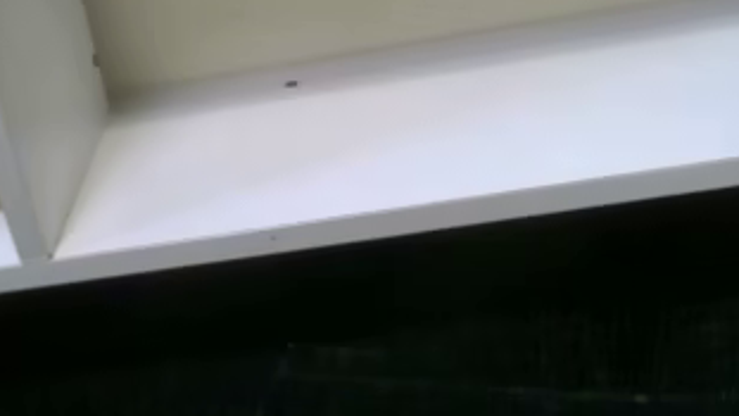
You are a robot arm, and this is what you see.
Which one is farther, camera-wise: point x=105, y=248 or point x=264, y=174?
point x=264, y=174

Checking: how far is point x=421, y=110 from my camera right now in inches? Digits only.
15.8

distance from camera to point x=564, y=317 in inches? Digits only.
15.3

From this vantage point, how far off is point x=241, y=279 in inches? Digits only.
17.2

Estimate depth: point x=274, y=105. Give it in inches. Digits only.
16.7

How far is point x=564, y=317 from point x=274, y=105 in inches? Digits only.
7.1

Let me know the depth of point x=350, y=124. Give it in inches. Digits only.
15.4

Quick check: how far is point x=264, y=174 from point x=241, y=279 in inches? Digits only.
4.2

